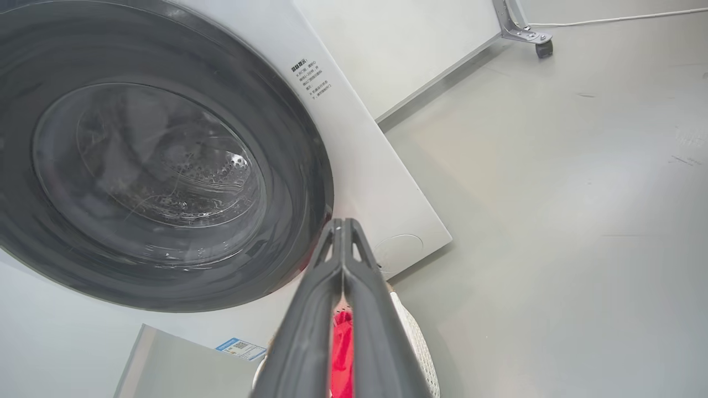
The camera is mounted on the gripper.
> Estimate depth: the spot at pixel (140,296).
47.0 centimetres
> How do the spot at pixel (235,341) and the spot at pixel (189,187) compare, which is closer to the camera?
the spot at pixel (189,187)
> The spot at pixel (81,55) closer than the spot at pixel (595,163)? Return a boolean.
true
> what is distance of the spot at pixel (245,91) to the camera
32.0 centimetres
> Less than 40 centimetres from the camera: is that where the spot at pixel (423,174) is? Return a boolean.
false
